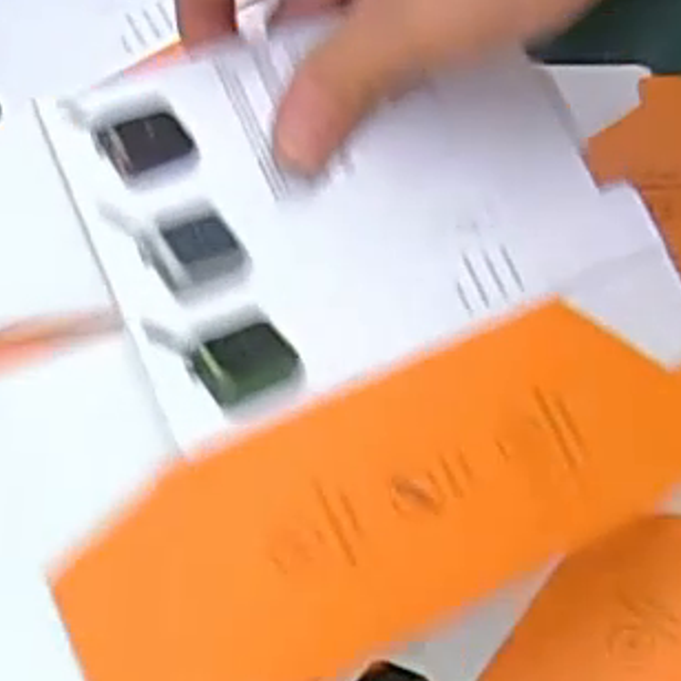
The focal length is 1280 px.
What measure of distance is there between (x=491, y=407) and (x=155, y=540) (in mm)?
91

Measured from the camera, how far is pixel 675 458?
34.6 centimetres

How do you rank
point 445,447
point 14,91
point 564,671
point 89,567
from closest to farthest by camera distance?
point 89,567, point 445,447, point 564,671, point 14,91

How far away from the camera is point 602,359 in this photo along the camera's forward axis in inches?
13.62

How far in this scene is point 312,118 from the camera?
0.33 metres

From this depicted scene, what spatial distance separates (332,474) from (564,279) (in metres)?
0.09

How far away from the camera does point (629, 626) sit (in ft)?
1.29

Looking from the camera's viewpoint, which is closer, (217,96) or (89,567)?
(89,567)

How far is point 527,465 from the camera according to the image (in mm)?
330

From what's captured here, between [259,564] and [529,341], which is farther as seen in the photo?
[529,341]

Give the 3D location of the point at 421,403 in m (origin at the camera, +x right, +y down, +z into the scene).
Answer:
(0.020, 0.016, 0.327)

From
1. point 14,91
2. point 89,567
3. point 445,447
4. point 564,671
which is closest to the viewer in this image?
point 89,567

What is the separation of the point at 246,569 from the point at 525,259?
0.368 feet

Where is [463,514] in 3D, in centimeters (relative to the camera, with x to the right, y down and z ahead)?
(3.0, 4.2, 32.2)

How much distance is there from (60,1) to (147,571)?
236 millimetres

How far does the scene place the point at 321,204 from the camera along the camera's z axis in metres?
0.33

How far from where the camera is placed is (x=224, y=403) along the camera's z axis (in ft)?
1.03

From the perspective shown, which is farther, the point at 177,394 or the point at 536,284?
the point at 536,284

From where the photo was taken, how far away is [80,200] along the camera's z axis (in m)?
0.32

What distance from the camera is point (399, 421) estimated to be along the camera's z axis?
324 millimetres

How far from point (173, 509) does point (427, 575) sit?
63mm

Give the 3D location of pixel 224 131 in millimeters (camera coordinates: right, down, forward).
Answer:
(-30, -55, 332)

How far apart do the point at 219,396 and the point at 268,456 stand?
1.8cm
